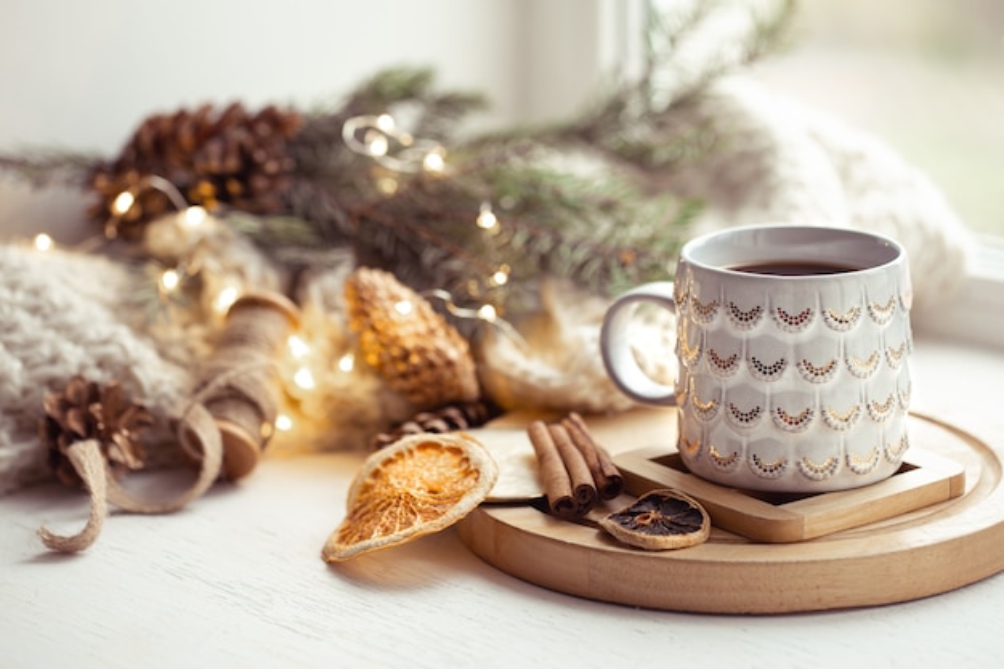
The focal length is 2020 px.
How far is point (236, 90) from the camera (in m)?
1.08
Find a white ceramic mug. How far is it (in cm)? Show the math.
Location: (780, 355)
Edge pixels: (610, 310), (908, 390)
Span in pixels = √((908 - 610)² + (390 - 310)²) = 309 px
True span ≈ 11.9 cm
Distance = focal length · true span / span in pixels = 2020 · 11.9 / 309 = 77.8 cm
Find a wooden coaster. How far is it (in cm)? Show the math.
Location: (797, 509)
Edge pixels: (627, 490), (961, 493)
Span in pixels = √((961 - 627)² + (493 - 490)²) = 334 px
True span ≈ 12.9 cm
Distance = focal length · true span / span in pixels = 2020 · 12.9 / 334 = 78.0 cm
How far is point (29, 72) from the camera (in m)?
0.99
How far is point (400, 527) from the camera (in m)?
0.80
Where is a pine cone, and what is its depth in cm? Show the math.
Location: (202, 162)
Edge pixels: (93, 186), (299, 129)
Span in pixels = √((299 - 93)² + (186 - 129)²) = 214 px
True span ≈ 10.5 cm
Distance = focal length · true span / span in pixels = 2020 · 10.5 / 214 = 99.1 cm
